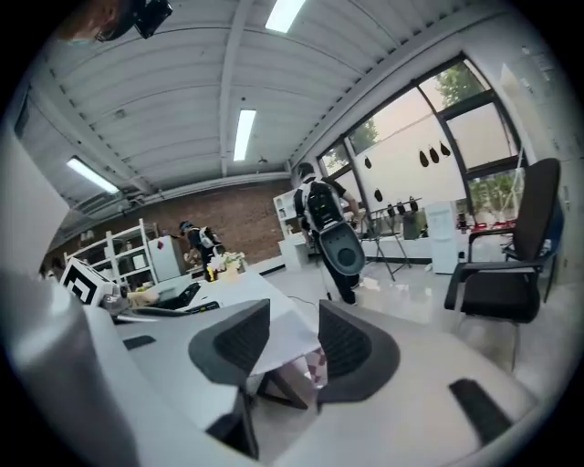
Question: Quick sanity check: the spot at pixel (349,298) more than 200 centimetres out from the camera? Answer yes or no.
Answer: No.

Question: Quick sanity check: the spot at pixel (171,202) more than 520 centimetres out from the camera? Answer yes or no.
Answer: No.

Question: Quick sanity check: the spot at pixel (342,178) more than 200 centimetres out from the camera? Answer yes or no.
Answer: Yes.

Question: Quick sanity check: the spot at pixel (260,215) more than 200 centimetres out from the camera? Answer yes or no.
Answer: Yes.

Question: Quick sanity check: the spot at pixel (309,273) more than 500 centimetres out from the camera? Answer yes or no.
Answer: No.

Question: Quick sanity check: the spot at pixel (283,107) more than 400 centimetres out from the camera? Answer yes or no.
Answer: No.

